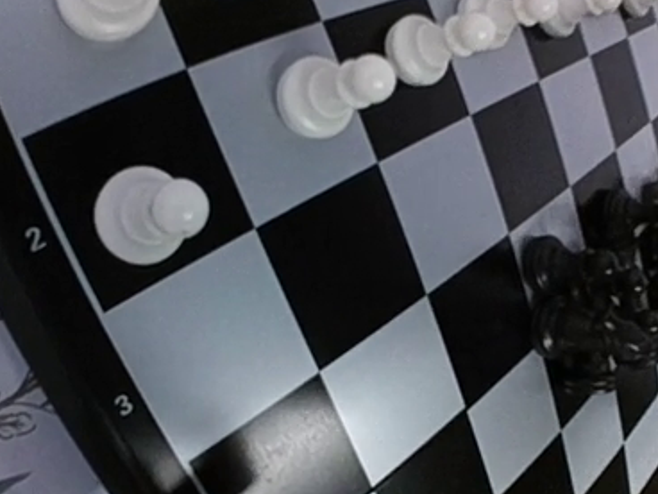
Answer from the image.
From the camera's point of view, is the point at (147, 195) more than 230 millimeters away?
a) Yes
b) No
b)

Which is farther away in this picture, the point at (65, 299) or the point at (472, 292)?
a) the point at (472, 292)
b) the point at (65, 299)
a)

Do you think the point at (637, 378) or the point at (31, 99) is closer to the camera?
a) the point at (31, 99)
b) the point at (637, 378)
a)

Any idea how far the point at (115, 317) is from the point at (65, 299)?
9 millimeters

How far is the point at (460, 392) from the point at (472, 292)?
24 millimeters

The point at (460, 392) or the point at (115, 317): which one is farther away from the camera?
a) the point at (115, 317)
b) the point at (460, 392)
b)

